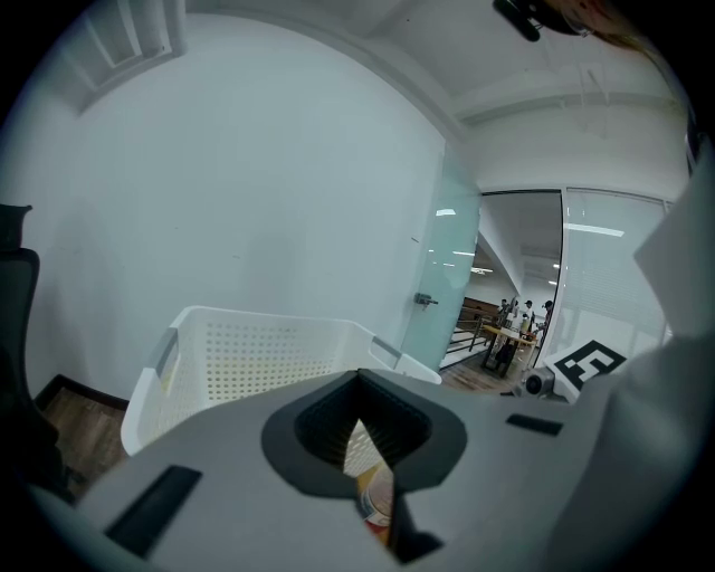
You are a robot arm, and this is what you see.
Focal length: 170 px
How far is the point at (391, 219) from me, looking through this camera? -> 40 inches
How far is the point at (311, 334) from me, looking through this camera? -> 14 inches
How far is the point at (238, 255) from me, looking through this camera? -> 24 inches
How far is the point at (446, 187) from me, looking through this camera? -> 46 inches
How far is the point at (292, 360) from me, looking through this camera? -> 13 inches
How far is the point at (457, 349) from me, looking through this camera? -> 131 inches
